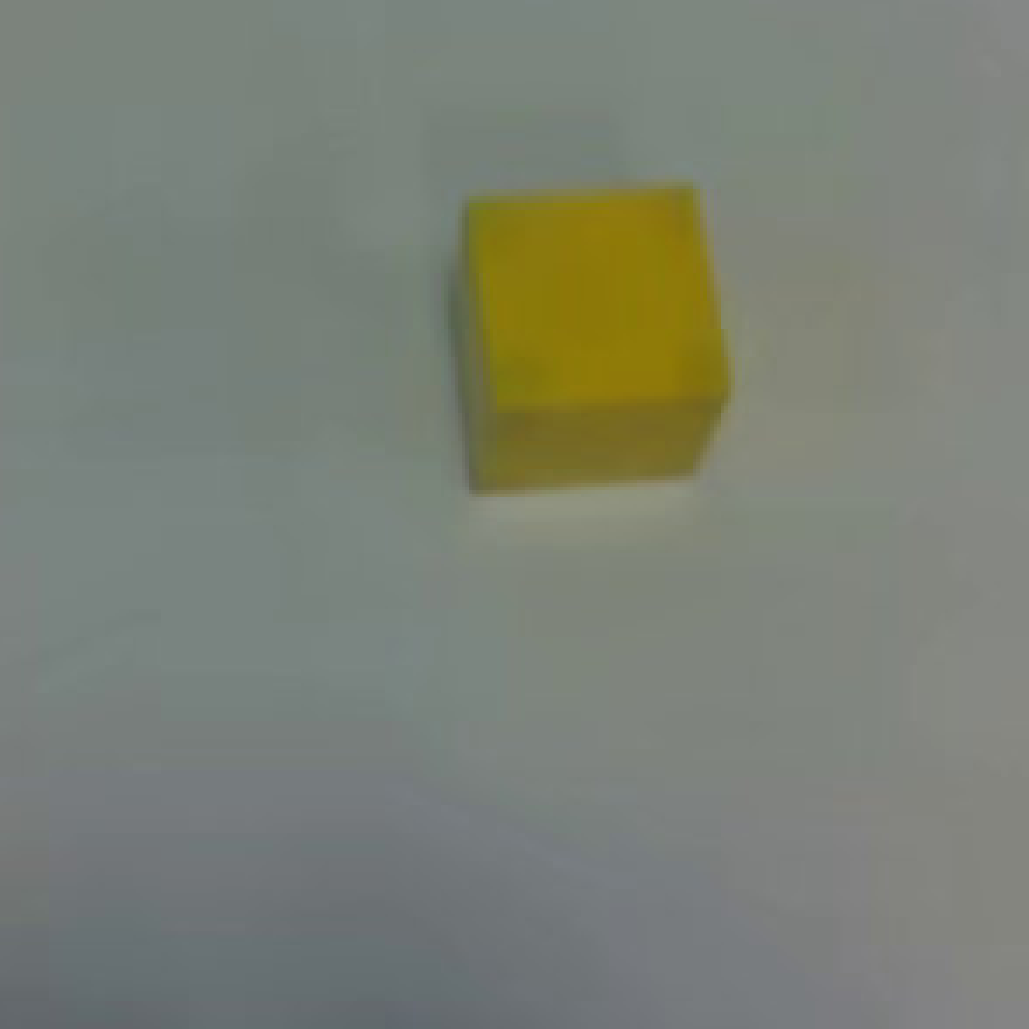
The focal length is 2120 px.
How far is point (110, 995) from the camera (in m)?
0.325
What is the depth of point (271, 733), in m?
0.344
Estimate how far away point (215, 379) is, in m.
0.373
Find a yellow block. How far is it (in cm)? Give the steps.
Location: (589, 306)
Endpoints: (583, 194), (604, 480)
Apparent span = √((604 - 583)² + (480 - 194)²) = 287 px
Real span ≈ 4.9 cm
Depth = focal length × real span / apparent span = 2120 × 4.9 / 287 = 36.2 cm
